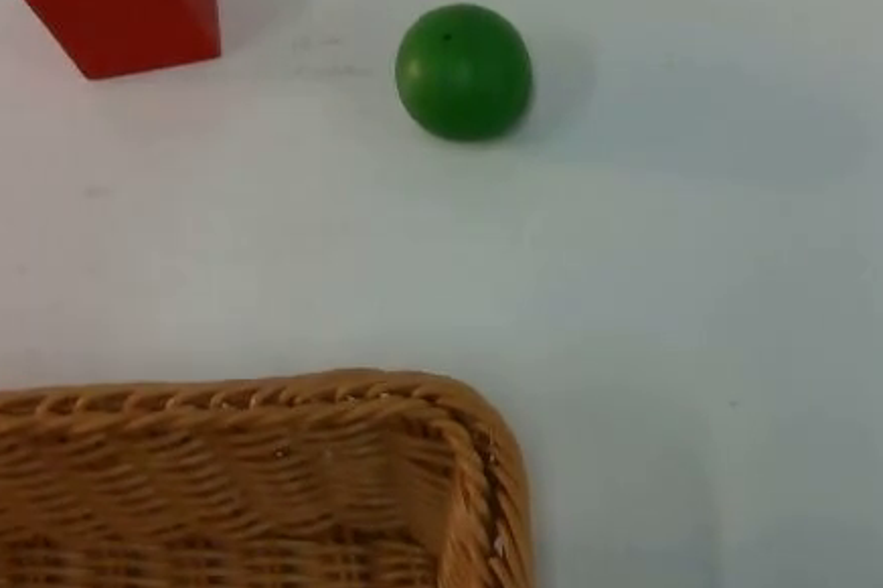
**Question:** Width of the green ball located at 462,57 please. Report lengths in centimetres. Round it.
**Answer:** 4 centimetres.

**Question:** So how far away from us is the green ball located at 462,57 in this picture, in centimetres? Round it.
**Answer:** 40 centimetres.

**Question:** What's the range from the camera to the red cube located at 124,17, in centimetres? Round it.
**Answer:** 42 centimetres.

